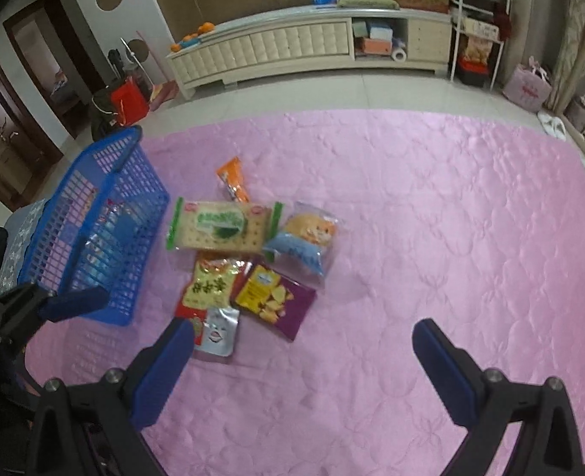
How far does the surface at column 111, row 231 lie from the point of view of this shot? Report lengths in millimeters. Around 245 millimeters.
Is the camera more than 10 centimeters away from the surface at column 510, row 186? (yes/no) Yes.
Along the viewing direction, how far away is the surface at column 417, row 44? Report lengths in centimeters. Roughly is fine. Around 103 centimeters.
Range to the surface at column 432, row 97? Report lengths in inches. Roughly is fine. Around 42 inches.
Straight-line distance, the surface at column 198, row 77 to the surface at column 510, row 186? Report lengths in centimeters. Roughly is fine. Around 172 centimeters.
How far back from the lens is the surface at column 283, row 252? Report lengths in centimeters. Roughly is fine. Around 26 centimeters.
